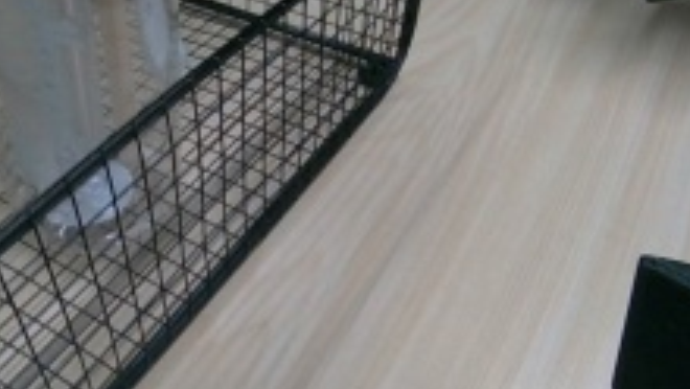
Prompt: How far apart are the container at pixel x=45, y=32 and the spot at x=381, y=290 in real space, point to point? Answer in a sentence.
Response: From the container at pixel x=45, y=32 to the spot at x=381, y=290 it is 6.3 in.

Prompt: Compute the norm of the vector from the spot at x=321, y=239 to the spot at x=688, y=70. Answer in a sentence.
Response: The Euclidean distance from the spot at x=321, y=239 to the spot at x=688, y=70 measures 9.8 in.

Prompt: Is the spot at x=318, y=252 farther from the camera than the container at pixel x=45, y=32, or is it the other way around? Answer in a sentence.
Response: Of the spot at x=318, y=252 and the container at pixel x=45, y=32, the one farther from the camera is the spot at x=318, y=252.

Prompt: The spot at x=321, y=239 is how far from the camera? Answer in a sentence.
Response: Looking through the camera, the spot at x=321, y=239 is about 11.6 in away.

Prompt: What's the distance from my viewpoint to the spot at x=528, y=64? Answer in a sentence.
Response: The distance between the lens and the spot at x=528, y=64 is 16.2 in.

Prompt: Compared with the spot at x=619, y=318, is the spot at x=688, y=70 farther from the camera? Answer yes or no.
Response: Yes

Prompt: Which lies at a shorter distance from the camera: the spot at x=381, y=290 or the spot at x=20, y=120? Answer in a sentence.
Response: Of the spot at x=20, y=120 and the spot at x=381, y=290, the one nearer the lens is the spot at x=20, y=120.

